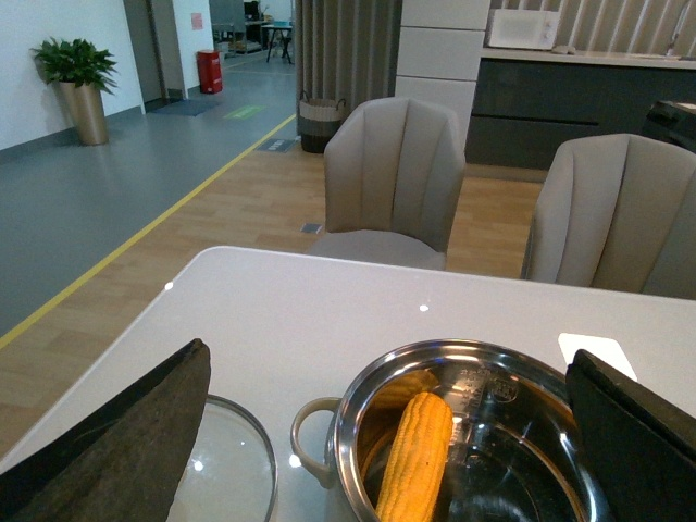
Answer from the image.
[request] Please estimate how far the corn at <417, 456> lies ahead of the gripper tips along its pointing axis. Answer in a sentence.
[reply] The axial distance from the jaws to the corn at <417, 456> is 6.0in.
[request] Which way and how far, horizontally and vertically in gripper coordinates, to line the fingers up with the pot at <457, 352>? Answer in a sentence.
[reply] The sideways and vertical offset from the gripper's axis to the pot at <457, 352> is 3.9in right and 8.5in down.
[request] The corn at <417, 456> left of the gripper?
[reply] no
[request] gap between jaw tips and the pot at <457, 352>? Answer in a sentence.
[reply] Measured at the fingertips, my distance to the pot at <457, 352> is 13.5in.
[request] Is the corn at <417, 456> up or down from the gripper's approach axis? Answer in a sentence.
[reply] For pointing at the corn at <417, 456>, the required vertical shift in gripper coordinates is down.
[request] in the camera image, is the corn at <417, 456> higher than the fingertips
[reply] No.
